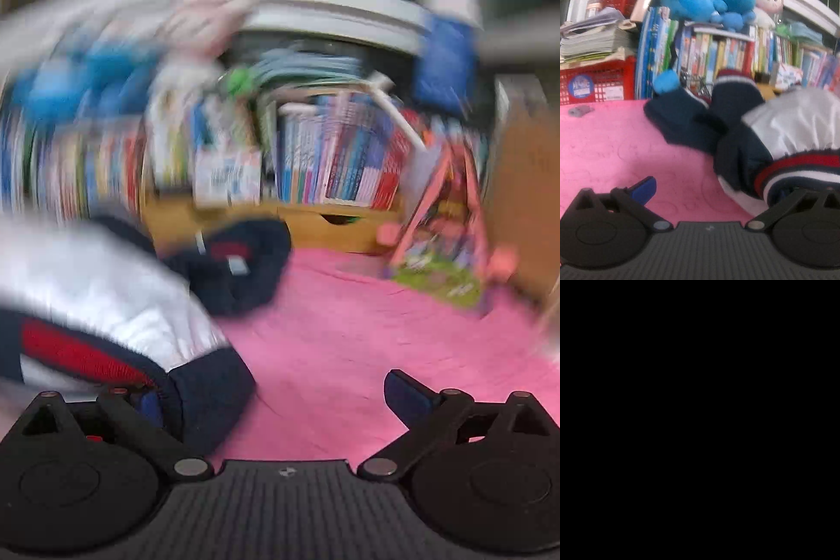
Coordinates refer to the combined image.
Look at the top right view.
> What distance separates the red crate at (591,85) from the camera?
0.378 m
> Which is the closer of the two, the spot at pixel (667,77) or the pink bedcover at (602,150)?
the pink bedcover at (602,150)
> please estimate depth for the spot at pixel (611,22)
0.276 m
> how far away is the pink bedcover at (602,150) from the red crate at (591,85)
0.272 m
> I want to know how far the spot at pixel (657,22) is from the camera.
0.338 m
